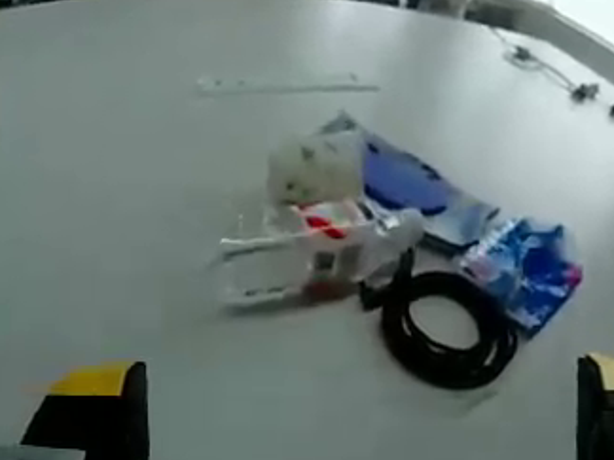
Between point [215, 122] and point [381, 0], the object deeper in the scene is point [381, 0].
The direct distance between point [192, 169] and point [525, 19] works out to 271.9 cm.
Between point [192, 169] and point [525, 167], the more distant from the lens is point [525, 167].
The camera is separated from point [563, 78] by 109.7 cm.
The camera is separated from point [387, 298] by 30.2 cm.
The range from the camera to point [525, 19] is 214.5 cm.
